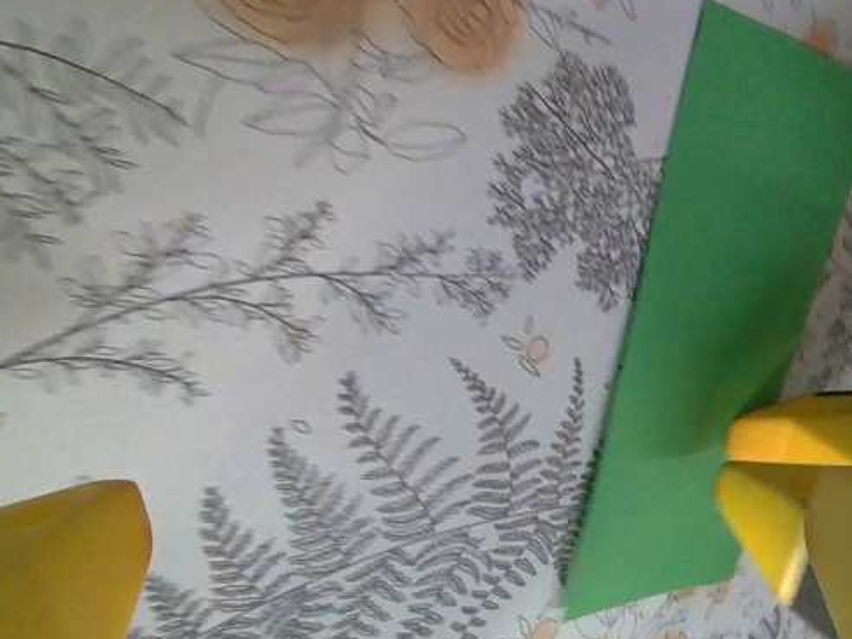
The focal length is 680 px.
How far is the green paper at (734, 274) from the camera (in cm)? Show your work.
Physical span ≈ 20.0 cm
Endpoints: (653, 593), (794, 41)
Apparent span = √((794 - 653)² + (593 - 41)²) = 570 px
Distance = focal length × physical span / apparent span = 680 × 20.0 / 570 = 23.9 cm
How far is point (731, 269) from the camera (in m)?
0.229
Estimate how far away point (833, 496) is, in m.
0.087
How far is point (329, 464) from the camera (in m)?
0.158
